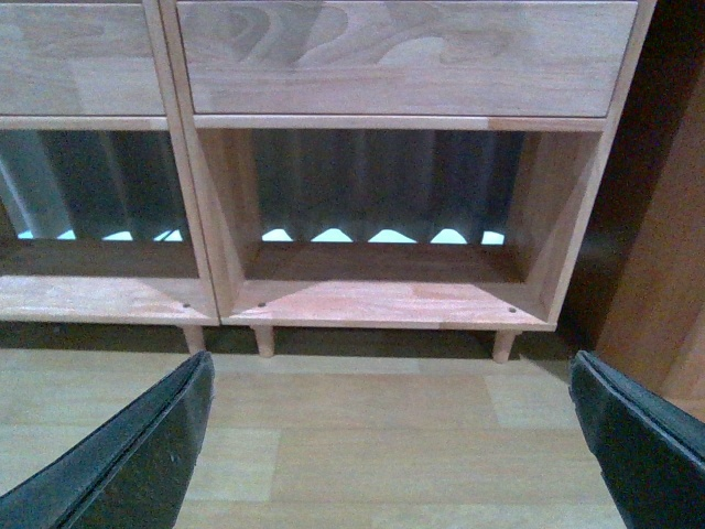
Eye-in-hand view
closer one (the spot at column 22, row 46, the spot at column 133, row 468)	the spot at column 133, row 468
depth to the spot at column 175, row 66	546 millimetres
viewer distance to the spot at column 208, row 258	712 millimetres
the spot at column 208, row 258 distance from the spot at column 300, row 233	302 millimetres
